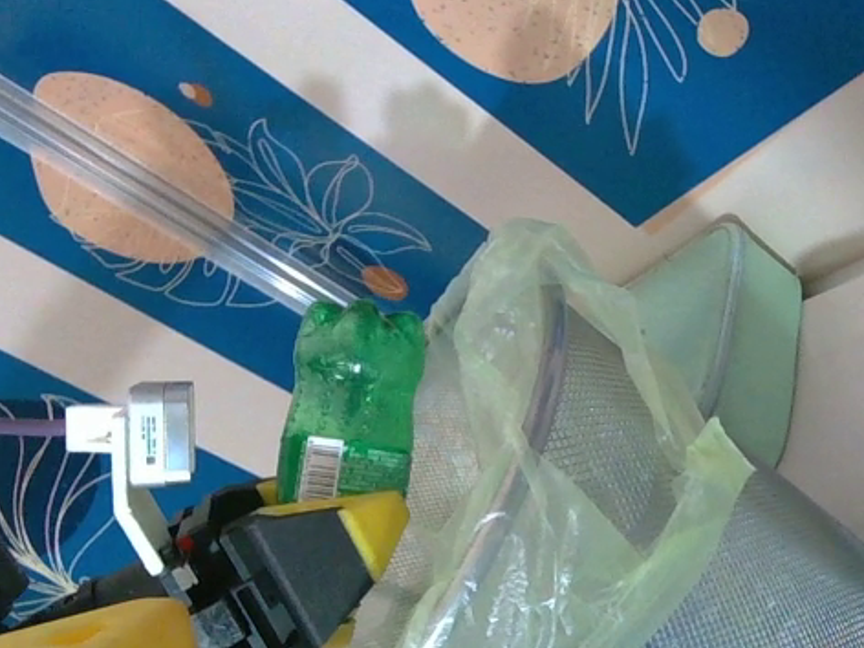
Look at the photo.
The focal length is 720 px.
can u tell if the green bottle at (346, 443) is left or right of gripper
left
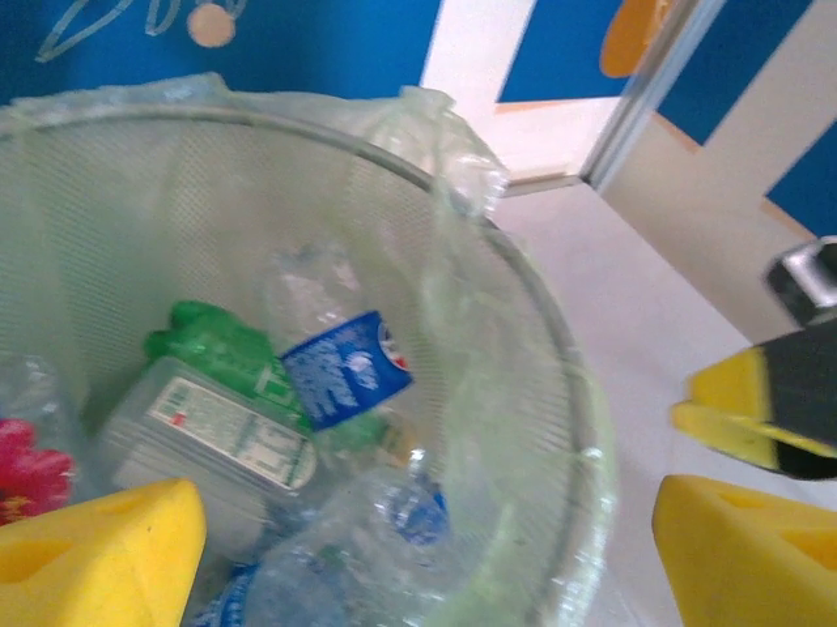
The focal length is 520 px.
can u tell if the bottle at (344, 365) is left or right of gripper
left
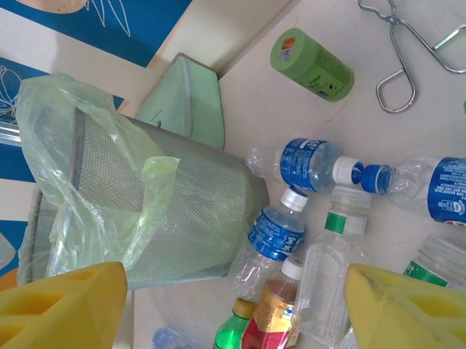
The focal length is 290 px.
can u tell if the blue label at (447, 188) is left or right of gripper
right
